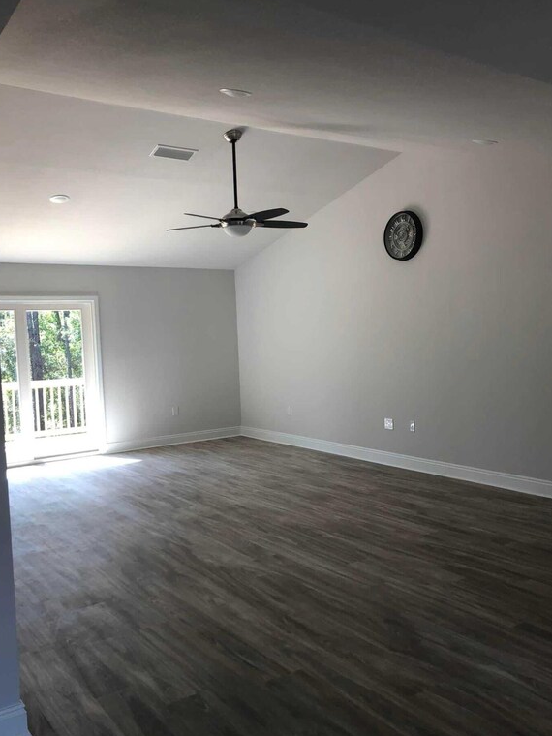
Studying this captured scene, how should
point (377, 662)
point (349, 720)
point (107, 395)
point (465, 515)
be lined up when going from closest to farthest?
point (349, 720), point (377, 662), point (465, 515), point (107, 395)

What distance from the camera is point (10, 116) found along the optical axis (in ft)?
14.5

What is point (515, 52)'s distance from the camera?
274 cm

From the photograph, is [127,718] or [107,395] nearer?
[127,718]

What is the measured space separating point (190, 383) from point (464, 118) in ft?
19.4

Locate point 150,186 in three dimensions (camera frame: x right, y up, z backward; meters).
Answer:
(-1.21, 1.74, -6.04)

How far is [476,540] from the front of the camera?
4252mm

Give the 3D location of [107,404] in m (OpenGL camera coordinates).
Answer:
(-2.22, -0.48, -8.20)

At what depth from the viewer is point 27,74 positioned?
302 centimetres

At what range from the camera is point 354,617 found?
3.19 meters

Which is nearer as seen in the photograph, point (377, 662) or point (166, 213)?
point (377, 662)

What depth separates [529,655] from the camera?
2.75 metres

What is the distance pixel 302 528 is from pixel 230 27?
11.2ft

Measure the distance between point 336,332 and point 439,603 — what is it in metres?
4.43

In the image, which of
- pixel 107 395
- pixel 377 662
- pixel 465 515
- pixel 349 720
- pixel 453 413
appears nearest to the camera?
pixel 349 720

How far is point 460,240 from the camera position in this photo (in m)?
5.88

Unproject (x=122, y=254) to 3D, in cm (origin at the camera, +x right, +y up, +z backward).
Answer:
(-193, 143, -788)

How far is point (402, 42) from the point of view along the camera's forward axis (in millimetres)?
2542

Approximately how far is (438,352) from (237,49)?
4091 millimetres

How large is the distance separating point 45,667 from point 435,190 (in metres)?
5.19

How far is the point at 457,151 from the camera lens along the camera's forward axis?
5.76 m

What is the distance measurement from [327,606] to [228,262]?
6.33 metres

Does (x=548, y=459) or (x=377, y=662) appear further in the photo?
(x=548, y=459)
